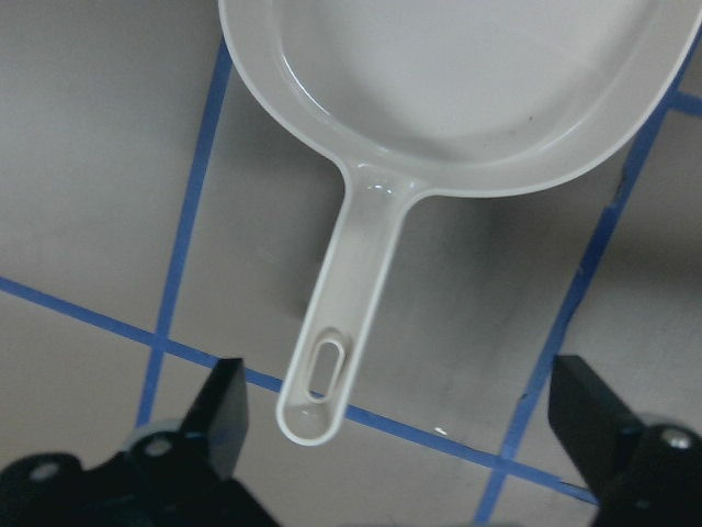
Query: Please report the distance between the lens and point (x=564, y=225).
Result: Around 30.0 centimetres
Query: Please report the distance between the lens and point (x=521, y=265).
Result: Around 30.6 centimetres
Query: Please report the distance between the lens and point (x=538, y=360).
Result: Around 31.1 centimetres
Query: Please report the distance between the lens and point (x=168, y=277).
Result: Around 33.4 centimetres
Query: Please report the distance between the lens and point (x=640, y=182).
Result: Around 29.2 centimetres
